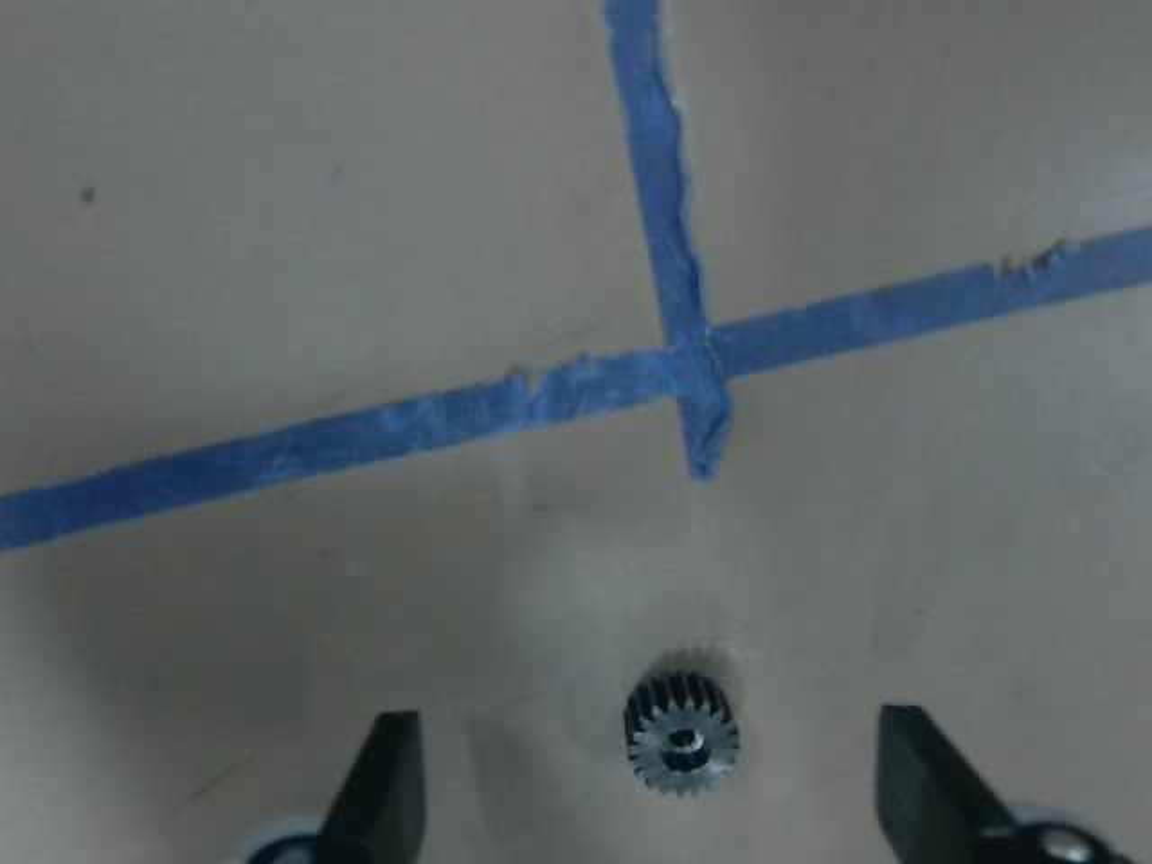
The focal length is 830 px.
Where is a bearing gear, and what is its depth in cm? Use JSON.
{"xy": [681, 733], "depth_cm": 16.2}
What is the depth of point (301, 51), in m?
0.133
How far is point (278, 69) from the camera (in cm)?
13.4
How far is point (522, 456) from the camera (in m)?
0.153
